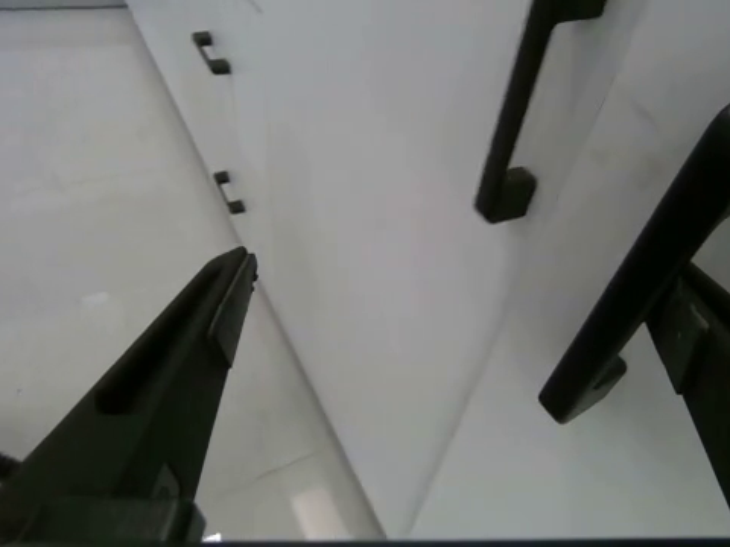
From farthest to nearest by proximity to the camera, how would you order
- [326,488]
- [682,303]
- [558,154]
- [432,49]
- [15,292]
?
[15,292]
[326,488]
[432,49]
[558,154]
[682,303]

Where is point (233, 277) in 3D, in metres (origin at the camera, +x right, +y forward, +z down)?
(-0.029, 0.115, 0.001)

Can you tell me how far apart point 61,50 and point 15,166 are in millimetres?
424

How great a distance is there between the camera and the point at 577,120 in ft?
0.49

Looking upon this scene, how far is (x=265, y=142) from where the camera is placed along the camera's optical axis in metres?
0.56

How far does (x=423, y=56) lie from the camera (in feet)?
0.72

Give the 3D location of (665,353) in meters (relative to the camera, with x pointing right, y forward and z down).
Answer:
(0.064, 0.102, 0.017)

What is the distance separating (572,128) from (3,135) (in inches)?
49.22

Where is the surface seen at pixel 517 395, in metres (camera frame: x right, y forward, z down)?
(0.068, 0.217, 0.055)

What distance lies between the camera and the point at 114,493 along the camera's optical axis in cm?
6.7

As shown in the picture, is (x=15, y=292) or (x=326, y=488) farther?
(x=15, y=292)

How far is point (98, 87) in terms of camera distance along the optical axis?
121.7 centimetres

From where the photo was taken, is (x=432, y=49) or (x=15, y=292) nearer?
(x=432, y=49)

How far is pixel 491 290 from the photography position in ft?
0.70

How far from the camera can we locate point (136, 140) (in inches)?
44.08

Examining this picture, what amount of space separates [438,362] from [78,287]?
0.80 m

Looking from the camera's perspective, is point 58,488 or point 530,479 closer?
point 58,488

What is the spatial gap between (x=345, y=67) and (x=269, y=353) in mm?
586

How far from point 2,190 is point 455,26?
107.1cm

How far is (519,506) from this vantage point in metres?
0.24

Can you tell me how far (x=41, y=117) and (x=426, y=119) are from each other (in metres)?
1.18

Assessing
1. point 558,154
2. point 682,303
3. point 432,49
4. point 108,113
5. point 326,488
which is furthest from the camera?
point 108,113

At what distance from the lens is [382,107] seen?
269 mm
